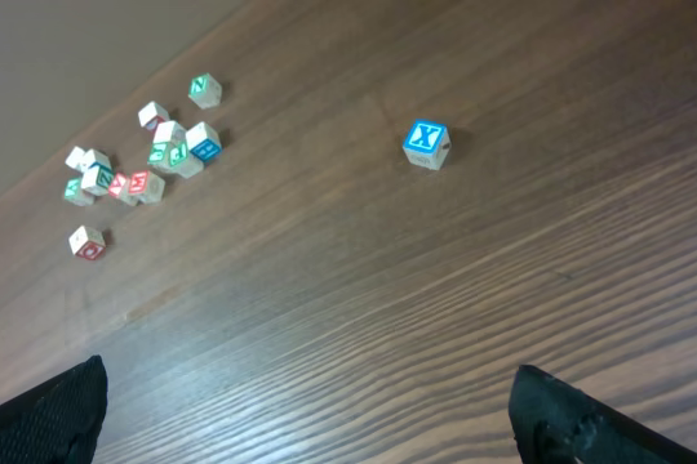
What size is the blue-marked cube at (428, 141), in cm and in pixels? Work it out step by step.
Real size ~ 3.9 cm
Opposite edges: (420, 166), (434, 123)
Size in pixels = sqrt((434 - 420)**2 + (166 - 123)**2) = 45 px
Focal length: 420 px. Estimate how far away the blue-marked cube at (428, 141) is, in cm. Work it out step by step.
Depth = focal length * real size / size in pixels = 420 * 3.9 / 45 = 36.4 cm
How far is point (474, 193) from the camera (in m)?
0.36
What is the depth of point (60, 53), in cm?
59.4
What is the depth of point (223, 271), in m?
0.46
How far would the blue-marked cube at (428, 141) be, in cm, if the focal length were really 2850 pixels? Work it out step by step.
Depth = focal length * real size / size in pixels = 2850 * 3.9 / 45 = 247.0 cm
